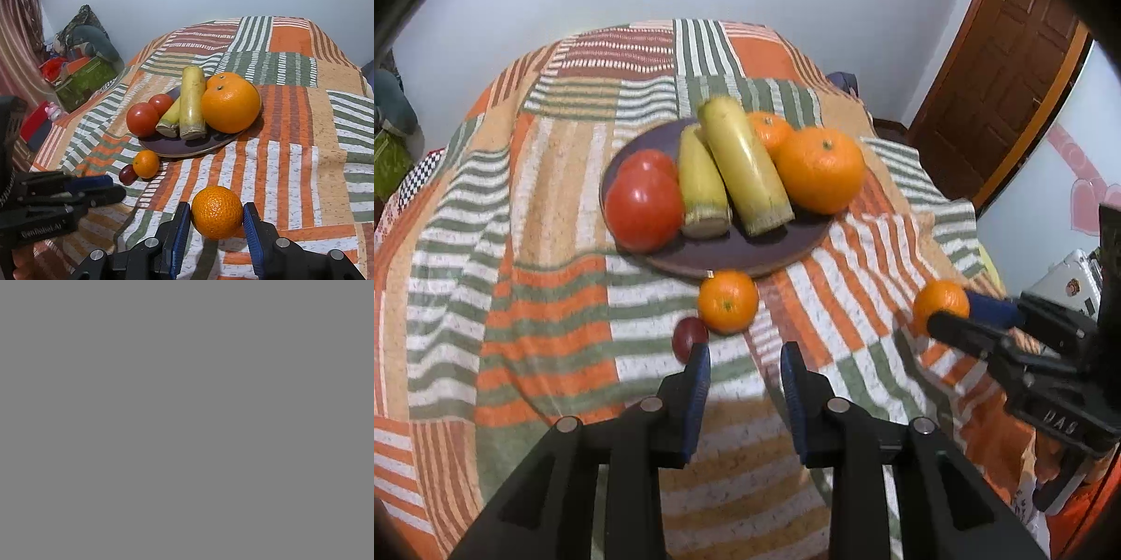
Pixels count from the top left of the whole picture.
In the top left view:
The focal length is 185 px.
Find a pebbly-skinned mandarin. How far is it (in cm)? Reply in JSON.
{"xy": [217, 212], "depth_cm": 10.4}
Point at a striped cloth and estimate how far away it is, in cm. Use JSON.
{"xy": [295, 174], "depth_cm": 17.6}
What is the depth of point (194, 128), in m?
0.209
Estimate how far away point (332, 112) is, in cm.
21.3
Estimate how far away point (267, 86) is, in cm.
29.4
